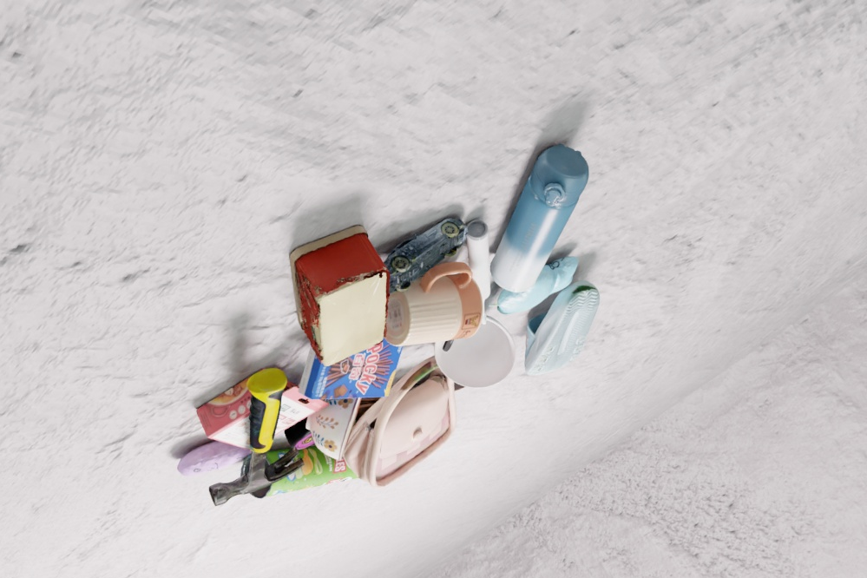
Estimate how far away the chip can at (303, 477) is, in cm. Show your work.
Edges: (255, 495), (356, 474)
True size parallel to the image plane: about 16.5 cm
Size in pixels = sqrt((356 - 255)^2 + (495 - 474)^2) = 103 px
Focal length: about 800 px
Distance from the camera = focal length * true size / size in pixels = 800 * 16.5 / 103 = 128.2 cm
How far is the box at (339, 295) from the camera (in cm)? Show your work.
Edges: (321, 237), (363, 351)
True size parallel to the image plane: about 13.0 cm
Size in pixels = sqrt((363 - 321)^2 + (351 - 237)^2) = 121 px
Distance from the camera = focal length * true size / size in pixels = 800 * 13.0 / 121 = 86.0 cm
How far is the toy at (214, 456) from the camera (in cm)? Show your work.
Edges: (177, 465), (249, 450)
True size parallel to the image plane: about 10.1 cm
Size in pixels = sqrt((249 - 177)^2 + (465 - 450)^2) = 74 px
Distance from the camera = focal length * true size / size in pixels = 800 * 10.1 / 74 = 109.2 cm
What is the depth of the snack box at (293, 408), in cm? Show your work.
Edges: (207, 437), (297, 386)
True size parallel to the image plane: about 13.3 cm
Size in pixels = sqrt((297 - 207)^2 + (437 - 386)^2) = 103 px
Distance from the camera = focal length * true size / size in pixels = 800 * 13.3 / 103 = 103.3 cm
